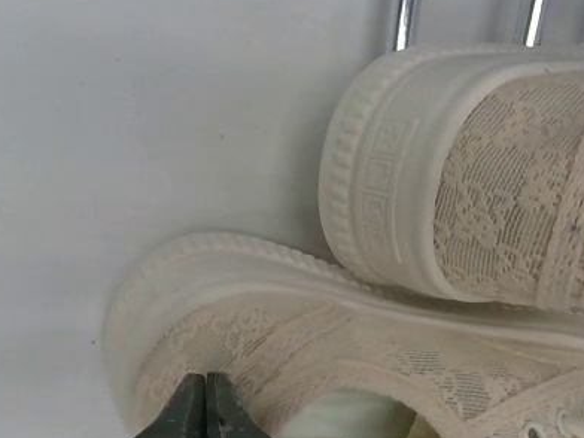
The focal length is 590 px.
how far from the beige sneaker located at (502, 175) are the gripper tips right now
Around 0.091 m to the beige sneaker located at (502, 175).
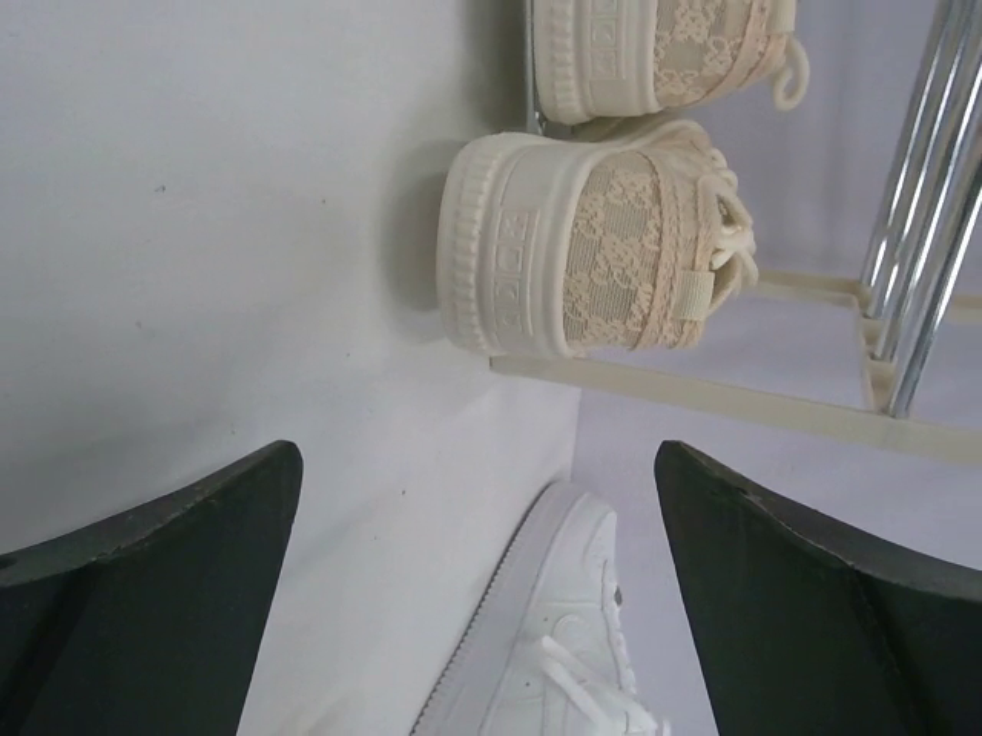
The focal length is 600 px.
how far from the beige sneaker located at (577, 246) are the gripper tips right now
Around 0.075 m to the beige sneaker located at (577, 246).
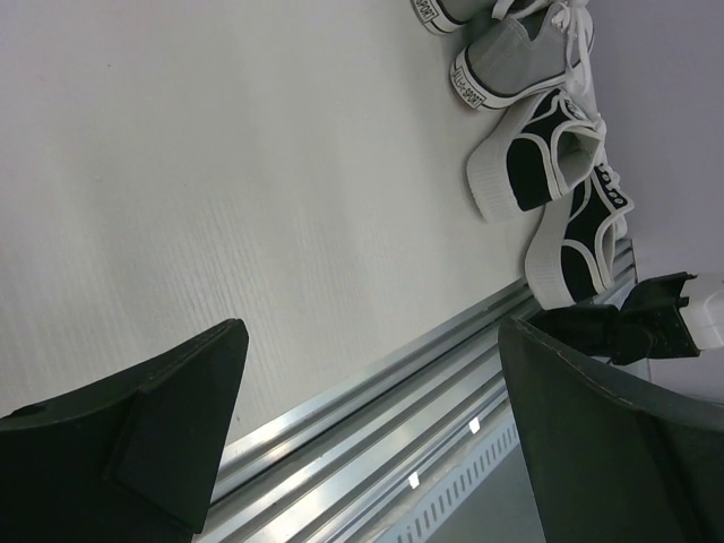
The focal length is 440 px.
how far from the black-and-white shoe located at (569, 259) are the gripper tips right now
Around 0.384 m to the black-and-white shoe located at (569, 259).
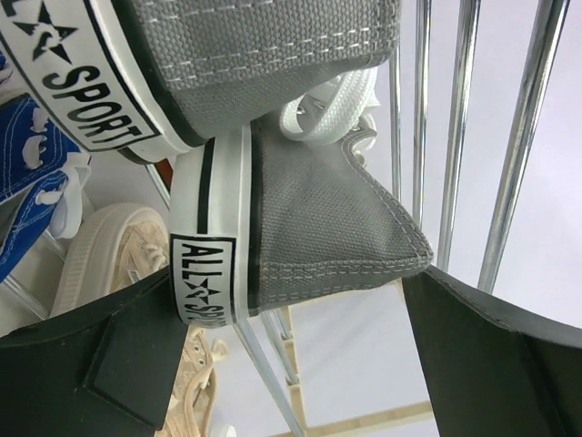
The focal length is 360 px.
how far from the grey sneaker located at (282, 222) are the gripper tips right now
Around 0.048 m to the grey sneaker located at (282, 222).
